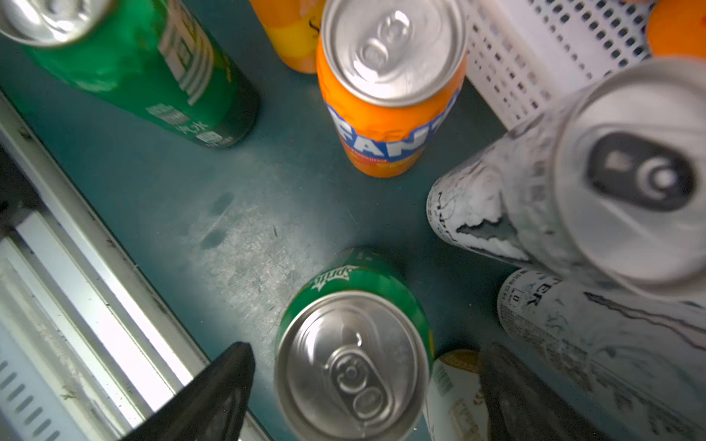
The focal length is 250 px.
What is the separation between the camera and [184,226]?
213mm

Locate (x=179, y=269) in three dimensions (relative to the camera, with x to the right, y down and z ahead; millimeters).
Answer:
(-142, 37, 212)

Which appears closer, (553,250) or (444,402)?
(553,250)

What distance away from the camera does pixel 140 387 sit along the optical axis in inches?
8.06

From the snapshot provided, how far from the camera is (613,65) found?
0.199 metres

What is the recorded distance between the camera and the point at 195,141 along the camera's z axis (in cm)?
18.8

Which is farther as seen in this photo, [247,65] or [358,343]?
[247,65]

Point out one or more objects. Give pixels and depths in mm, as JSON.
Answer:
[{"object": "green Sprite can", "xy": [352, 365], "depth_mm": 91}]

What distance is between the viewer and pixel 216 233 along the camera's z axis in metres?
0.212

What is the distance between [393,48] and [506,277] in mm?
186

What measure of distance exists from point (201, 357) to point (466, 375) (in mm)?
200

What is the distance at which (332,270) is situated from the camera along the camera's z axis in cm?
10.4

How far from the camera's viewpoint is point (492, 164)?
0.090 meters

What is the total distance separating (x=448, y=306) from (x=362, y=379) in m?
0.134

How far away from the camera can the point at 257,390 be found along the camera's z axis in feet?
0.671

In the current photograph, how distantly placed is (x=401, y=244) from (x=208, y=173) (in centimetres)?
17.1

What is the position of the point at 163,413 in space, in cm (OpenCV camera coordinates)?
(-4.5, 4.3, 6.2)
